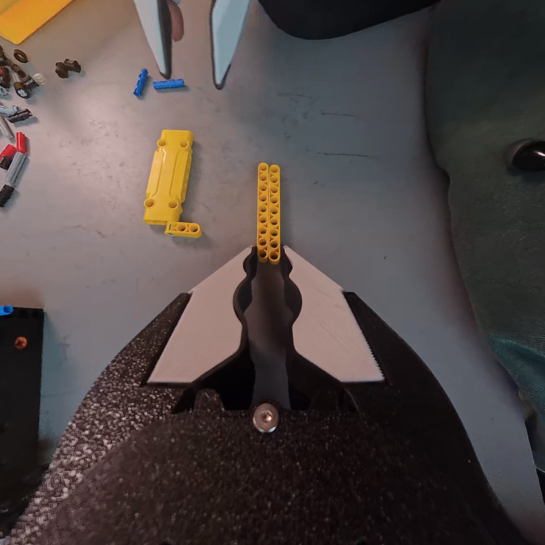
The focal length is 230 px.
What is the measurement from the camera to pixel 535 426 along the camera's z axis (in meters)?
0.134

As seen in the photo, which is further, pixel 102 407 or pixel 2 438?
pixel 2 438

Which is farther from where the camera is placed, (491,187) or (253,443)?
(491,187)

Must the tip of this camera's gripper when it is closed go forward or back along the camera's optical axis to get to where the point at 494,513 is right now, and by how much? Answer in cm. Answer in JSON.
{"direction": "back", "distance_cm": 11.0}

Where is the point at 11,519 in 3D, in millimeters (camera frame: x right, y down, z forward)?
(-118, 112, 103)

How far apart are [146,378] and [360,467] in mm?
57

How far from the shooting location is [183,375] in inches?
2.55

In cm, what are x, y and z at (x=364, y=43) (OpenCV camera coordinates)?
(8.1, -20.1, 20.1)

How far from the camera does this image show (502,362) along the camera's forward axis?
0.125 metres

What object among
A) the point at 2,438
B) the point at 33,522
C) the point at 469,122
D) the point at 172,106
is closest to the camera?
the point at 33,522

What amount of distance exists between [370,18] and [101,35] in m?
0.234

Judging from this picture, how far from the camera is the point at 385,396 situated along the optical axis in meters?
0.060

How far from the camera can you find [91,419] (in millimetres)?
55

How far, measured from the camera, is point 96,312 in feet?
0.477

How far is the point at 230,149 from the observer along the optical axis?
0.574 ft

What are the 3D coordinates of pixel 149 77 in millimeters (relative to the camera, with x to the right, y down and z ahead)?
(-101, -161, 189)

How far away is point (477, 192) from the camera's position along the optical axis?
13.4 centimetres

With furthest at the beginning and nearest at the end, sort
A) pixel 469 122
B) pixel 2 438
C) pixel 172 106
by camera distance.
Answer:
pixel 172 106, pixel 469 122, pixel 2 438

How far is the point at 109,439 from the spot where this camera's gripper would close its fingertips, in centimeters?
11.9

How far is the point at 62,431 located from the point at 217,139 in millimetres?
212

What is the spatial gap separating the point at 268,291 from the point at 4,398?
146 mm

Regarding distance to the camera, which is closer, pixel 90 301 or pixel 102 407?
pixel 102 407

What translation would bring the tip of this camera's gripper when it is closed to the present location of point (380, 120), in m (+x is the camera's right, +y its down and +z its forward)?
(0.087, -0.108, 0.031)

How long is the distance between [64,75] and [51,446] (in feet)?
0.869

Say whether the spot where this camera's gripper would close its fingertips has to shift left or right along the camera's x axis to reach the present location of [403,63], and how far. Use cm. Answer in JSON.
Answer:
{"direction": "right", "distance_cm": 11.3}

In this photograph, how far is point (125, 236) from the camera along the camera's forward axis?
157mm

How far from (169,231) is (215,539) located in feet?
0.477
